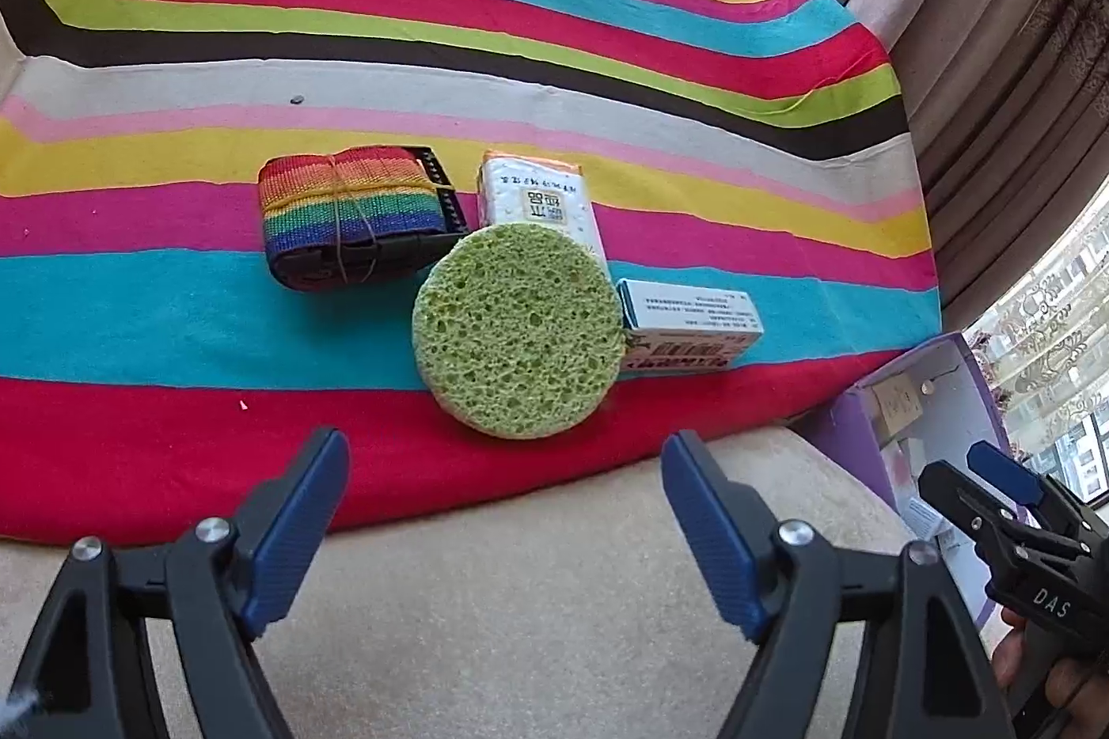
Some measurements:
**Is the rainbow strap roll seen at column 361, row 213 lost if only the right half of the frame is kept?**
Yes

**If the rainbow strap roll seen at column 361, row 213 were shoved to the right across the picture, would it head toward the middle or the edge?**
The middle

